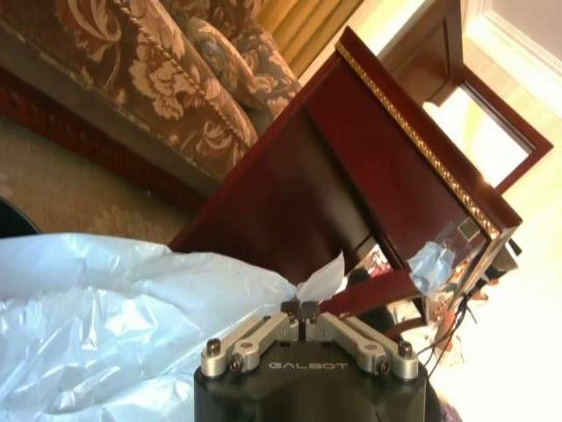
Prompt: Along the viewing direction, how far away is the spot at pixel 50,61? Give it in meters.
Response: 0.627 m

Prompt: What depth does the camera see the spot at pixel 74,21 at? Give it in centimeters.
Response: 61.7 cm

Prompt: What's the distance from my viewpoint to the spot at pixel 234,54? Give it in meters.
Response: 1.167 m

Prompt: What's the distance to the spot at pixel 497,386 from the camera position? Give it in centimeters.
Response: 224.5 cm

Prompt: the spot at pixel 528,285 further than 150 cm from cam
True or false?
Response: True

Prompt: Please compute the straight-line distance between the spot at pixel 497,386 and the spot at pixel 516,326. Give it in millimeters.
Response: 388 mm

